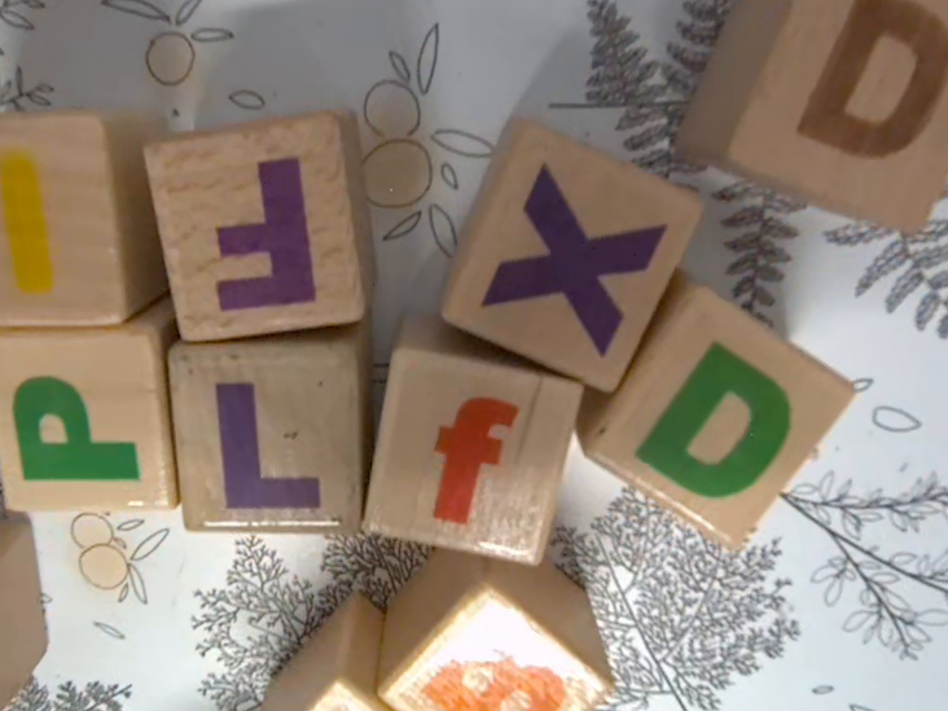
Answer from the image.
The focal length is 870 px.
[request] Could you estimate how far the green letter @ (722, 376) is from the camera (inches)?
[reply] About 5.1 in.
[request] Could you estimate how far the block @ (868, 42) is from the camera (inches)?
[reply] About 4.5 in.
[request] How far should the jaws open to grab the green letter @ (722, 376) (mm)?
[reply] About 17 mm.
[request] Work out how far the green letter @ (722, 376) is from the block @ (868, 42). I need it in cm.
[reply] About 4.5 cm.
